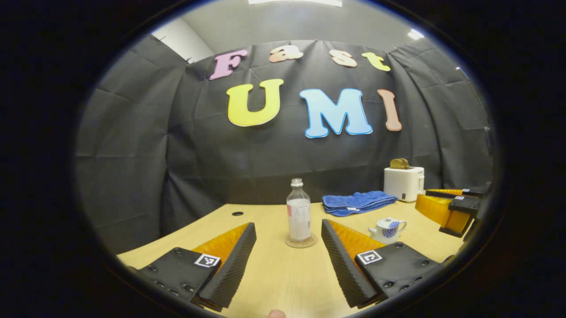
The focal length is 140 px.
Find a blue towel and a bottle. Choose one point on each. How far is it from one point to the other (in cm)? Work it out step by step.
Blue towel: pixel (362, 202), depth ≈ 51.9 cm
Bottle: pixel (297, 199), depth ≈ 34.6 cm
Difference across the image ≈ 32.1 cm
Depth difference = 51.9 - 34.6 = 17.3 cm
Straight-line distance = sqrt(difference across the image^2 + depth difference^2) = sqrt(32.1^2 + 17.3^2) = 36.5 cm
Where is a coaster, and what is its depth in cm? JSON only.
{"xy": [299, 245], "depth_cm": 31.9}
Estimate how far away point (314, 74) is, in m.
0.657
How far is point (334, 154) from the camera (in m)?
0.652
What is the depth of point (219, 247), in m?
0.083
